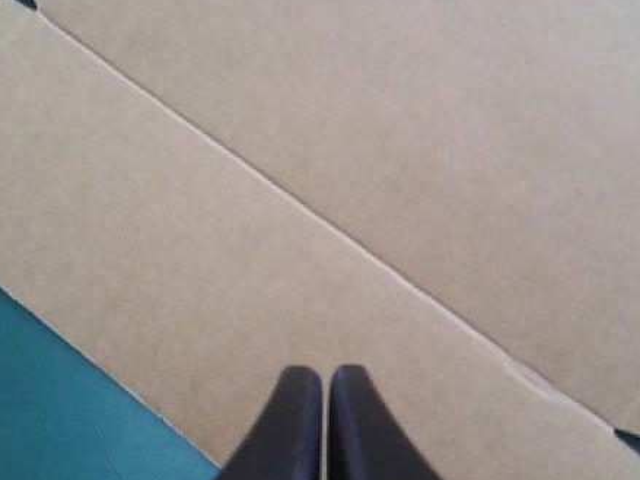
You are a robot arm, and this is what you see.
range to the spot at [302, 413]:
100 millimeters
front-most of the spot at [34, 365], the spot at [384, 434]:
The spot at [384, 434]
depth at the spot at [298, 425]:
97 millimeters
